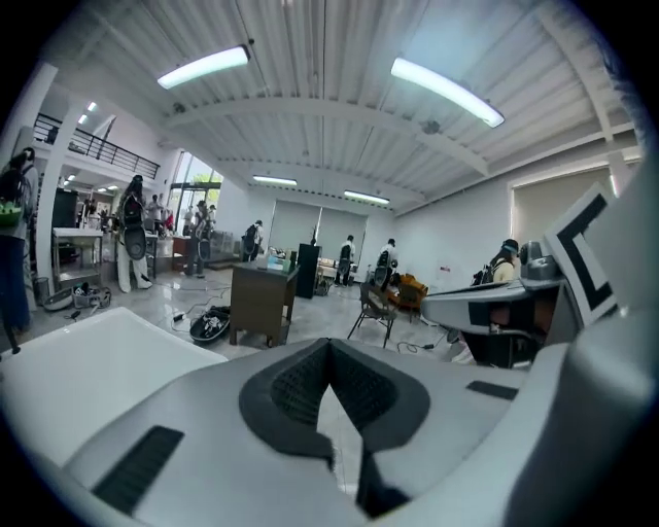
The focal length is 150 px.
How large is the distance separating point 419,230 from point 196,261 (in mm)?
5172

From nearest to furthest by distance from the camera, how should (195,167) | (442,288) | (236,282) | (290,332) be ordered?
(236,282)
(290,332)
(442,288)
(195,167)

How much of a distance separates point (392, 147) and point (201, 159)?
3886mm

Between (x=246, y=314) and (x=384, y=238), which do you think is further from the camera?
(x=384, y=238)

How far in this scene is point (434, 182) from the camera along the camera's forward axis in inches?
104.01

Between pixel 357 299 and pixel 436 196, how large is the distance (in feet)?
9.556

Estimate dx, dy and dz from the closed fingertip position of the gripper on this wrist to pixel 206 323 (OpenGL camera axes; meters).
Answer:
(-1.160, -0.541, -1.086)

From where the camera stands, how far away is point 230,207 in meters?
4.258

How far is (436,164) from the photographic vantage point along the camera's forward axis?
2081 mm

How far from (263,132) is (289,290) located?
264.8 centimetres

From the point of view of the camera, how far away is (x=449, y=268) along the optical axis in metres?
2.474

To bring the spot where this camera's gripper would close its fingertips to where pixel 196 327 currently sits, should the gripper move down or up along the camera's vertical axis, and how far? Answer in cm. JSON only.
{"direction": "down", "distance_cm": 55.9}

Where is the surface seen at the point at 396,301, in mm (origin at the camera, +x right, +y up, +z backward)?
(1494, -858, -3125)

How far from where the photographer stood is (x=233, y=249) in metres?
4.584

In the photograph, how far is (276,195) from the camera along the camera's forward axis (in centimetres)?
423.1

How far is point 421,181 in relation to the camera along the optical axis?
9.088 ft

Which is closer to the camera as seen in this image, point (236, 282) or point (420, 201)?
point (236, 282)

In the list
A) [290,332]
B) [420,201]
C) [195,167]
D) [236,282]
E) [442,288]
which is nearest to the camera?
[236,282]

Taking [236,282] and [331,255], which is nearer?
[236,282]

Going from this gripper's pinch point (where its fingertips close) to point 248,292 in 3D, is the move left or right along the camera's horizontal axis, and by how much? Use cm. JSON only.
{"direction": "left", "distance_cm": 64.3}

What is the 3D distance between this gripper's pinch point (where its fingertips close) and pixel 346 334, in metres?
1.913

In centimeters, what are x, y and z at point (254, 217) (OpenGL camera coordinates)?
(-218.4, 131.6, -431.6)

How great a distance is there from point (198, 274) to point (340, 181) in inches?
148.99

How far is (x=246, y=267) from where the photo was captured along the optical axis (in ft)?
3.757

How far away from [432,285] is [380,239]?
2.258m

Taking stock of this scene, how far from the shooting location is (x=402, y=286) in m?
2.643

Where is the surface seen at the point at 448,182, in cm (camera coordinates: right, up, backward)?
(241.5, 157.9, -243.9)
